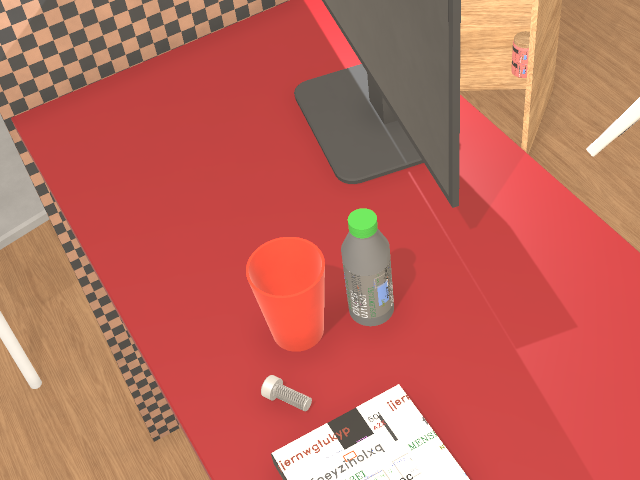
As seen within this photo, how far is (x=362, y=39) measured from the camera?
119.6 cm

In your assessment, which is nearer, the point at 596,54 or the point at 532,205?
the point at 532,205

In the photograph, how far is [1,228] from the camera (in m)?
1.898

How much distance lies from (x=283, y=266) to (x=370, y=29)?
12.63 inches

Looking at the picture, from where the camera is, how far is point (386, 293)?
1.030 meters

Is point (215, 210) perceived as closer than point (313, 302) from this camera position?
No

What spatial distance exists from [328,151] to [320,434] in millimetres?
428

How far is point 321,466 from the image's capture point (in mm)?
928

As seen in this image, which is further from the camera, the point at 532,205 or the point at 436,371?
the point at 532,205

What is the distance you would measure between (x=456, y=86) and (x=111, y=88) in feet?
2.131

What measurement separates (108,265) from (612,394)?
23.88 inches

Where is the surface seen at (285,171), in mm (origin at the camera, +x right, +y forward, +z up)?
(-45, 1241, 90)

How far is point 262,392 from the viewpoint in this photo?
3.276 ft

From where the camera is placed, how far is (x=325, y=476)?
3.020ft

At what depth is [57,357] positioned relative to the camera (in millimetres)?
2246

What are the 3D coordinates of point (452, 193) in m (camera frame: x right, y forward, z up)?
(0.145, 1.037, 0.051)

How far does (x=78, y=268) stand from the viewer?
1630mm
